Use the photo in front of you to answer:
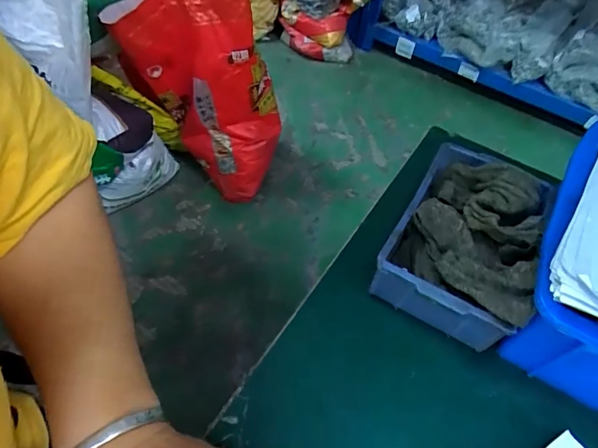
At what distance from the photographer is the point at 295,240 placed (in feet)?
3.994

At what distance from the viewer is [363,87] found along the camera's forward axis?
63.66 inches

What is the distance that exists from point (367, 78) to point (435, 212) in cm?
144.9

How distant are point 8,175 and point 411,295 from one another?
0.240 m

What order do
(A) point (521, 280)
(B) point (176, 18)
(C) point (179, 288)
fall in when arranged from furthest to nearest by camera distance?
(C) point (179, 288) → (B) point (176, 18) → (A) point (521, 280)

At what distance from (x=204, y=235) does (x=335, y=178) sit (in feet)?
1.515

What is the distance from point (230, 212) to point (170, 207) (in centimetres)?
20.6

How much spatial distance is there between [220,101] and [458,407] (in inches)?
38.75

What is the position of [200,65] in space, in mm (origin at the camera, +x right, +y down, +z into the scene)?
(-247, -398, 1021)

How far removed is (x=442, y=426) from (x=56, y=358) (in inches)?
9.25

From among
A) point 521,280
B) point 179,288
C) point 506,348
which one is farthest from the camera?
point 179,288

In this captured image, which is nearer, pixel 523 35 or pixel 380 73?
pixel 523 35

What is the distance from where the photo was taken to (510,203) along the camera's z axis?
0.295 meters

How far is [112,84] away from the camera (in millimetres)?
1115

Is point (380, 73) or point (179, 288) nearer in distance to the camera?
point (179, 288)

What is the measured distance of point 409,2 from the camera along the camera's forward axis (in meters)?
1.531

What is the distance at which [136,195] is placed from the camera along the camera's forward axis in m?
1.200

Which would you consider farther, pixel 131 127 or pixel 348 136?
pixel 348 136

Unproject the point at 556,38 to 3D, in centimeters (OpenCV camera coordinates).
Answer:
(86.6, -62.3, 136.6)

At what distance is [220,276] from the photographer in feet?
3.759

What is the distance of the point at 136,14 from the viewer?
88.2 centimetres

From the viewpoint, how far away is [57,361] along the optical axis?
219mm

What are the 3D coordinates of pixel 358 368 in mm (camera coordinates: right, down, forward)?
(42, 102, 286)
